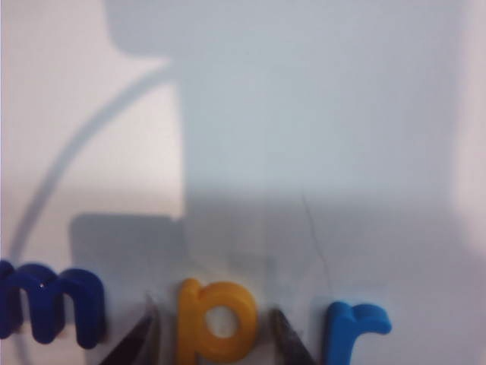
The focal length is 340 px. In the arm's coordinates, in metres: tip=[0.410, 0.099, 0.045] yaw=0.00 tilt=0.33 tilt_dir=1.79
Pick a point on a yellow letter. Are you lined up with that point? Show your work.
Yellow letter: pixel (196, 338)
Spot straight below the gripper: (215, 313)
Error right in the picture: about -0.006 m
Error up in the picture: about -0.009 m
Picture right, in the arm's axes = (cos(yaw), sin(yaw)) = (cos(0.00), sin(0.00)) = (1.000, 0.000)
Picture up, in the arm's axes = (-sin(yaw), cos(yaw)) = (0.000, 1.000)
Move = error right * picture right + error up * picture up = -0.006 * (1.000, 0.000) + (-0.009) * (0.000, 1.000) = (-0.006, -0.009) m
New position = tip + move = (0.410, 0.099) + (-0.006, -0.009) = (0.404, 0.090) m
Length of the move = sqrt((-0.006)^2 + (-0.009)^2) = 0.011 m
Lined up (within 0.02 m)? 0.011 < 0.02, so yes
